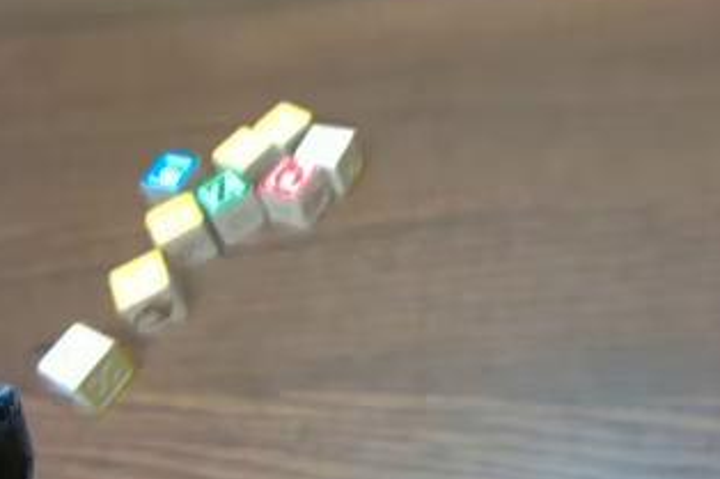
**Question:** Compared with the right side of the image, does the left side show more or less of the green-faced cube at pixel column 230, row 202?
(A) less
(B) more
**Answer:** (B) more

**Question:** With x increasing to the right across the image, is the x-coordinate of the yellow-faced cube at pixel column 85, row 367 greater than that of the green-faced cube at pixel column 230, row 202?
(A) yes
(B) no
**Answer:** (B) no

